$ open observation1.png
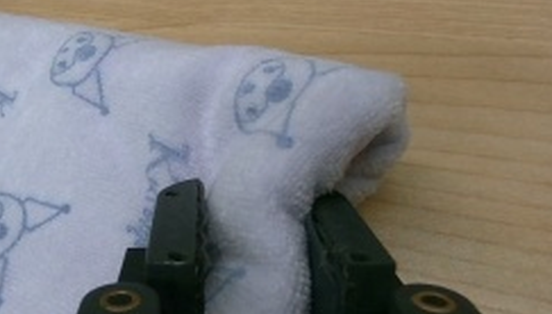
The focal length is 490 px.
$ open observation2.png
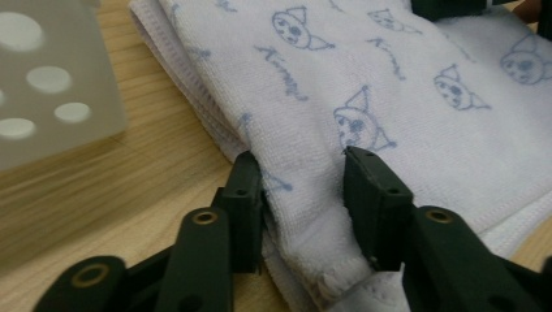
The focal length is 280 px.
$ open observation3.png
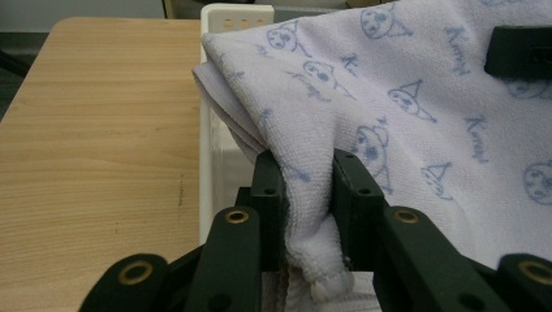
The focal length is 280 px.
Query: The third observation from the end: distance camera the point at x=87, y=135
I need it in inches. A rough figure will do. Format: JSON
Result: {"value_in": 4}
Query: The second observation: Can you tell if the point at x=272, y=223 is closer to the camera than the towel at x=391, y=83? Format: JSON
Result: {"value": true}
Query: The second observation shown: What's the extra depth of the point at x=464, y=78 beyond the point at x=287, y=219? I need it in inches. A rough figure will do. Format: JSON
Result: {"value_in": 2}
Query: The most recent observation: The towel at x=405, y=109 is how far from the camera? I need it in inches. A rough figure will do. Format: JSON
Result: {"value_in": 6}
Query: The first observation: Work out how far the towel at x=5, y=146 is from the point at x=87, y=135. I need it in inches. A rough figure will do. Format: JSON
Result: {"value_in": 1}
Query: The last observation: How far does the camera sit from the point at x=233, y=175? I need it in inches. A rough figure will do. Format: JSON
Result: {"value_in": 9}
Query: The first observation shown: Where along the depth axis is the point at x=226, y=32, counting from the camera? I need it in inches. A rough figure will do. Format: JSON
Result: {"value_in": 6}
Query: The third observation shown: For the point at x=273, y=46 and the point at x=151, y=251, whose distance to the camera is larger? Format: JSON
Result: {"value": "point at x=151, y=251"}
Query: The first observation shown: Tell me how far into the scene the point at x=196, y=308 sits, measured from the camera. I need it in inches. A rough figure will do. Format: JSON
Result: {"value_in": 3}
